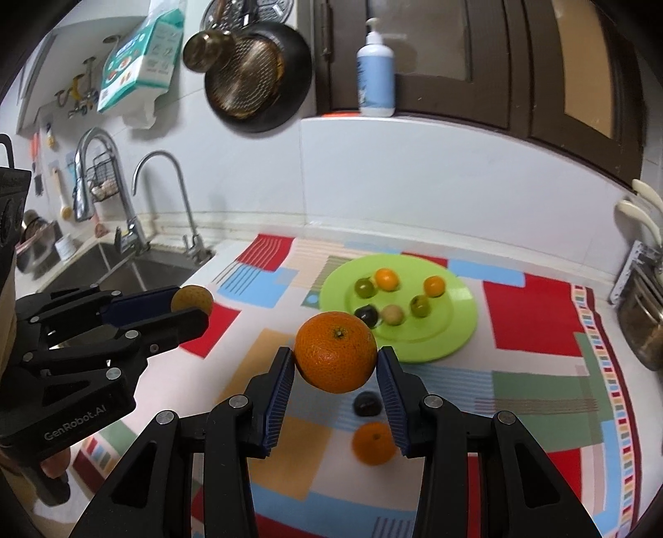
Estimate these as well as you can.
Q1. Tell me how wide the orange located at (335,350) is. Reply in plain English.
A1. 1.5 in wide.

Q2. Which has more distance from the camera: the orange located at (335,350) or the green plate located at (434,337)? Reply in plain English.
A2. It's the green plate.

